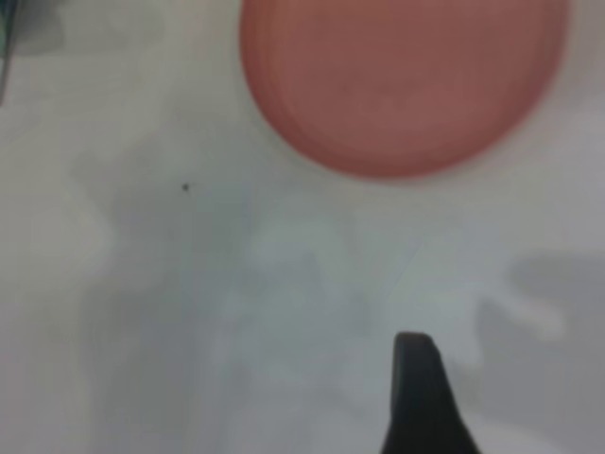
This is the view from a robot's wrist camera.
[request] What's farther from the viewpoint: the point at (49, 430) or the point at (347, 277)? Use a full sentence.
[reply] Given the point at (49, 430) and the point at (347, 277), the farther one from the lens is the point at (49, 430).
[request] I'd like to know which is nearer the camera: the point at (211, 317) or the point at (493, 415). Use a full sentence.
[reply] In the depth comparison of the point at (211, 317) and the point at (493, 415), the closer one is the point at (493, 415).
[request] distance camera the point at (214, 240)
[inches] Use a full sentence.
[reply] From where the picture was taken, the point at (214, 240) is about 15.4 inches away.
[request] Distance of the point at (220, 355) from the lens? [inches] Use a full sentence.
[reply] Looking through the camera, the point at (220, 355) is about 15.0 inches away.
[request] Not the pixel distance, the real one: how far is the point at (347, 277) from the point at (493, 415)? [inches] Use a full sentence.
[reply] distance from the point at (347, 277) to the point at (493, 415) is roughly 4.5 inches
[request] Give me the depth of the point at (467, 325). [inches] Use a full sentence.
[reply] In camera coordinates, the point at (467, 325) has a depth of 13.2 inches.
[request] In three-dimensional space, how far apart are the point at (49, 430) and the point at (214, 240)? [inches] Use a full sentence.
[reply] The real-world distance between the point at (49, 430) and the point at (214, 240) is approximately 7.2 inches.
